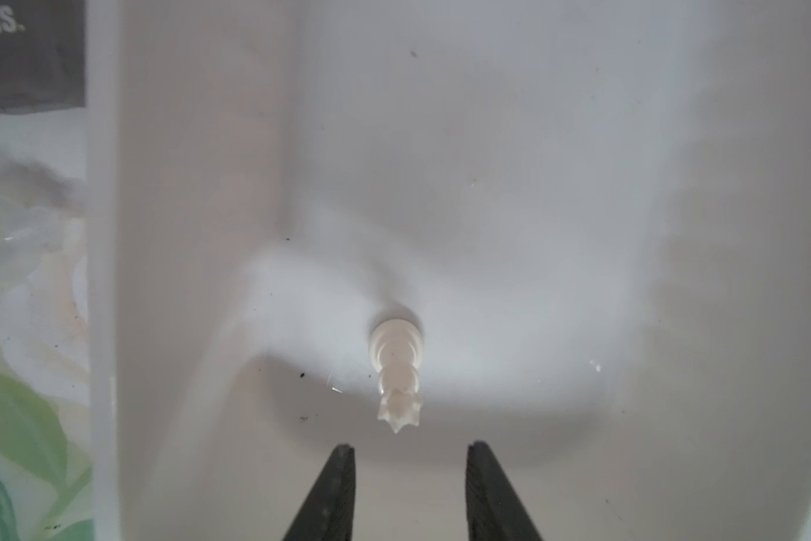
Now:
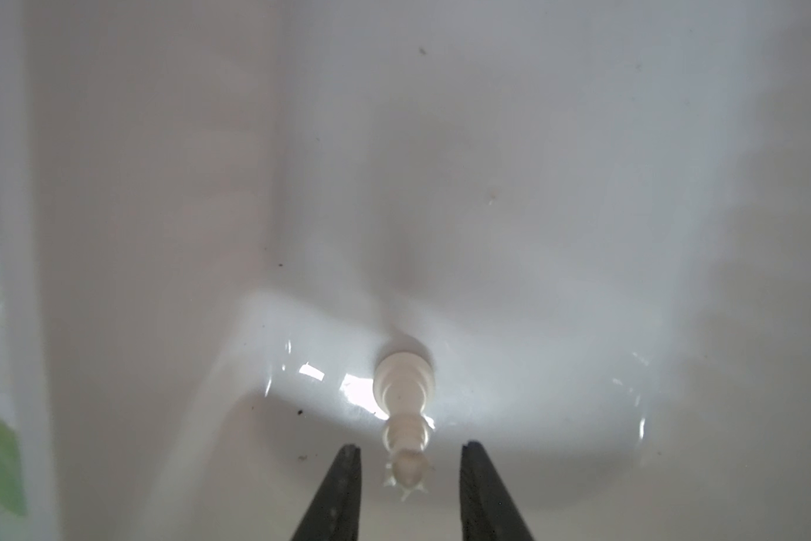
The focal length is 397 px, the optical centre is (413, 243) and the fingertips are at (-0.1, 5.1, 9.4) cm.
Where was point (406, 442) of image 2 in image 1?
[398, 385]
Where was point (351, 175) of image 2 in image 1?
[350, 158]
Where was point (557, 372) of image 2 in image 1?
[532, 338]
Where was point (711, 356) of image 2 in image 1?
[666, 323]
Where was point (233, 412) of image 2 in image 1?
[241, 374]
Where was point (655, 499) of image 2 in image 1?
[620, 450]
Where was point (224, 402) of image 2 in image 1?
[234, 364]
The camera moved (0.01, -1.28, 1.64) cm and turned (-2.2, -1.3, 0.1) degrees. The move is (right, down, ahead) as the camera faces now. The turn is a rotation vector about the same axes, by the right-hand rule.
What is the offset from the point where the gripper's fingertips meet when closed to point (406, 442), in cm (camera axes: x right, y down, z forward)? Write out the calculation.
Same point in image 1: (398, 385)
Lens distortion: small
Corrected for the turn = (398, 385) rotated by (2.2, 1.3, -0.1) degrees = (407, 368)
Parallax in y = 368 − 442 = -74 px
Pixels from centre = 368 − 243 = 125 px
Depth = (focal length × move down − pixels from centre × move ahead) / parallax = (397 × (-1.28) − 125 × 1.64) / (-74) = (-508.16 − 205) / (-74) = -713.16 / (-74) = 9.6 cm
Right of the camera ≈ -0.2 cm
Down from the camera ≈ 4.5 cm
From the fingertips = (right, down, depth) − fingertips = (-0.2, 4.5, 9.6) − (-0.1, 5.1, 9.4) = (-0.1, -0.6, 0.2) cm
Between the fingers? yes
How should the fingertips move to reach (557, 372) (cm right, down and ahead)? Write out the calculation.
Same point in image 1: (532, 338)
Lens distortion: small
Corrected for the turn = (532, 338) rotated by (2.2, 1.3, -0.1) degrees = (541, 322)
Parallax in y = 322 − 372 = -50 px
Pixels from centre = 322 − 243 = 79 px
Depth = (focal length × move down − pixels from centre × move ahead) / parallax = (397 × (-1.28) − 79 × 1.64) / (-50) = (-508.16 − 129.56) / (-50) = -637.72 / (-50) = 12.8 cm
Right of the camera ≈ 4.6 cm
Down from the camera ≈ 3.9 cm
From the fingertips = (right, down, depth) − fingertips = (4.6, 3.9, 12.8) − (-0.1, 5.1, 9.4) = (4.7, -1.2, 3.4) cm
Between the fingers? no
